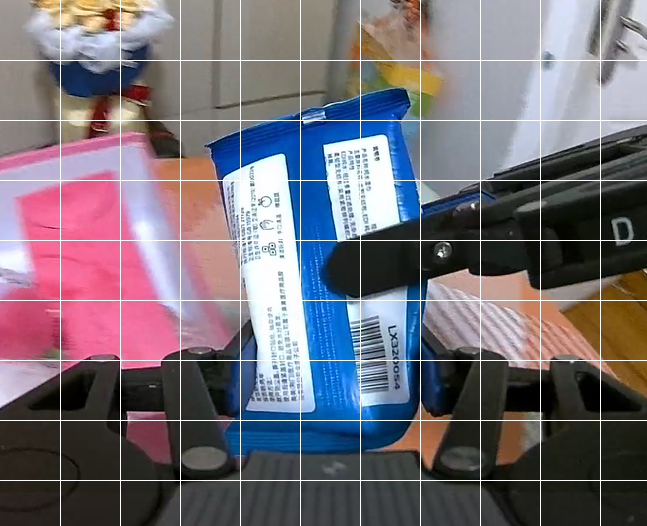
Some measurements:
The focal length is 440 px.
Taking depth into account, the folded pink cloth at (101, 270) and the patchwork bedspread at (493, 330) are 13.9 inches apart.
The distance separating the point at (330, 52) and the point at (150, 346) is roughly 43.9 inches.
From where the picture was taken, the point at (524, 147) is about 30.5 inches away.
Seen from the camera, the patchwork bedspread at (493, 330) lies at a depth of 16.1 inches.
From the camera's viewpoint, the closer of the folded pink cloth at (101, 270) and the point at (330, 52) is the folded pink cloth at (101, 270).
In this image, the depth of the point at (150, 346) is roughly 11.8 inches.
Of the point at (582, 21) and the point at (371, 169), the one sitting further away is the point at (582, 21).
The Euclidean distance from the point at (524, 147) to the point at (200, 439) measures 33.6 inches.
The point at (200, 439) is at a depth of 2.7 inches.
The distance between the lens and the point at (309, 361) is 5.6 inches.
